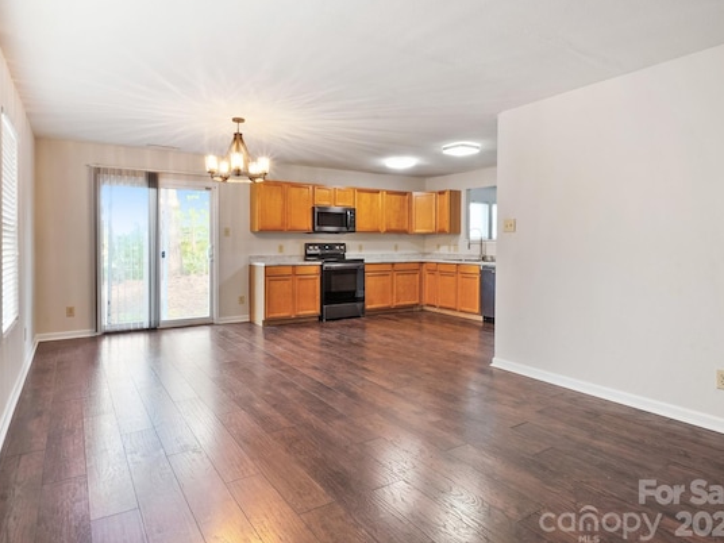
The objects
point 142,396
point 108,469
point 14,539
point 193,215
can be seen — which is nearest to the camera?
point 14,539

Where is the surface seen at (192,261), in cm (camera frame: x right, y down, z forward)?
(-226, -13, 592)

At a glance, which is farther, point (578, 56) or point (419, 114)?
point (419, 114)

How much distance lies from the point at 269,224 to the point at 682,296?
482 cm

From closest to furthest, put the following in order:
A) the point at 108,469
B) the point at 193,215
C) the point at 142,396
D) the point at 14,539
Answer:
1. the point at 14,539
2. the point at 108,469
3. the point at 142,396
4. the point at 193,215

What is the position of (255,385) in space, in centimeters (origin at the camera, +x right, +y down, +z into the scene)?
(-83, 89, 347)

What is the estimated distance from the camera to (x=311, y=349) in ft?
15.6

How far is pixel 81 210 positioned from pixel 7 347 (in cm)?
276

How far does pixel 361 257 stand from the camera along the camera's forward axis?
749 cm

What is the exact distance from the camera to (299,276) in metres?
6.25

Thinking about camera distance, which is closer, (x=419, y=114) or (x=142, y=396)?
(x=142, y=396)

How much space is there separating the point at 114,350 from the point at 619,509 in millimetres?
4431

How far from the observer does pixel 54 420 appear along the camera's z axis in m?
2.72

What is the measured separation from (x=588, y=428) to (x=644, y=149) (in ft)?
6.14

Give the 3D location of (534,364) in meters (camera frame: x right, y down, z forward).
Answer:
(1.43, 0.77, 3.82)

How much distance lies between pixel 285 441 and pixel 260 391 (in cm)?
90

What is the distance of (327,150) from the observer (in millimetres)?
5626

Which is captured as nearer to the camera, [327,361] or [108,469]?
[108,469]

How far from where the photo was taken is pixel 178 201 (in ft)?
19.0

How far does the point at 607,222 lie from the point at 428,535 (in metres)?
2.58

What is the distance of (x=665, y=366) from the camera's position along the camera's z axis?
3.03 metres

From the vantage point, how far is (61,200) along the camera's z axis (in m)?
5.03

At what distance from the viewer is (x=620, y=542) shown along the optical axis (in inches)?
67.8
